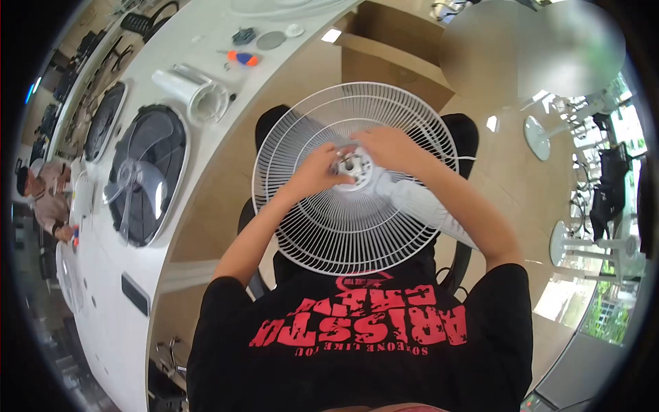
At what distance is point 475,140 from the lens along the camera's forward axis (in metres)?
0.447

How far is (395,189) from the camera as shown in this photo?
43.3 centimetres

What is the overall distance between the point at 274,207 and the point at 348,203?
6.05 inches

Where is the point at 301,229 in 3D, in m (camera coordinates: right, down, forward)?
(-0.065, 0.053, 0.440)

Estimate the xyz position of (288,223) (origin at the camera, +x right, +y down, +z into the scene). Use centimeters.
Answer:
(-9.6, 4.1, 45.0)

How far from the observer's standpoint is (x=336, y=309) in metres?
0.274

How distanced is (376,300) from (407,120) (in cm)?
38.9

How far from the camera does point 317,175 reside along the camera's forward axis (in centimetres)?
39.3

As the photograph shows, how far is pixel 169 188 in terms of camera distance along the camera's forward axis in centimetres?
36.4

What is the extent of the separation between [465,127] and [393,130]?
24.3cm

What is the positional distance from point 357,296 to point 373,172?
10.03 inches

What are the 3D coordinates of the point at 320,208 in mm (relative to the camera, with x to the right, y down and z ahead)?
(-26, 9, 450)

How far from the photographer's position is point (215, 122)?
407 millimetres

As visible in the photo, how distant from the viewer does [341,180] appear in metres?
0.427

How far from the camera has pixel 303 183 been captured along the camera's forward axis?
1.272 ft

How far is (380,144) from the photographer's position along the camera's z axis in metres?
0.361

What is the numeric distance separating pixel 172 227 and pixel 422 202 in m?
0.549

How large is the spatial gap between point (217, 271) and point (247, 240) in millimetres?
97
